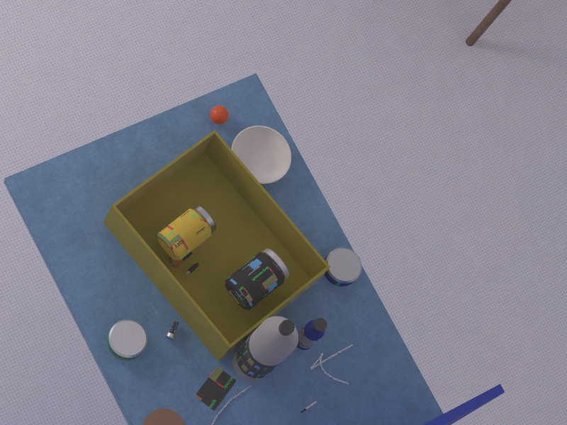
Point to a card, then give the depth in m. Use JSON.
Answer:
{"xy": [215, 388], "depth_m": 3.726}

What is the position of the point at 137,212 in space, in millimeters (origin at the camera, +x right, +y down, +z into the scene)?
(-325, 1, 3809)

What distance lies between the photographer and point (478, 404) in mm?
3532

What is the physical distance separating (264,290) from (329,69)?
4.870ft

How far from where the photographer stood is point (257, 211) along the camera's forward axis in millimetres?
3864

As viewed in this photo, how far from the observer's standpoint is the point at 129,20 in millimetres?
4920

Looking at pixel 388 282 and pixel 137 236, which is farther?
pixel 388 282

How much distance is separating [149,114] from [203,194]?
102.6cm

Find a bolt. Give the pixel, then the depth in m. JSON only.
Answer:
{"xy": [172, 331], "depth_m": 3.726}

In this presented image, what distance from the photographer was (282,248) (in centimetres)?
387.0

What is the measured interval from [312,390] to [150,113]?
133.3 cm

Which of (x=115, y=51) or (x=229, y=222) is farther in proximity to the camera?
(x=115, y=51)

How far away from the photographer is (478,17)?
17.126 ft

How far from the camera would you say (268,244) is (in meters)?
3.864

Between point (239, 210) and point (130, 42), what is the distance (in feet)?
3.883

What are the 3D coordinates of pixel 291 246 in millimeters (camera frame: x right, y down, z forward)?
(18, 77, 3837)

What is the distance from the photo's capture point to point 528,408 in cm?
484.3

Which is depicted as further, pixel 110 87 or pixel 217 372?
pixel 110 87

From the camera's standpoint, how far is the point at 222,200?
3.870m
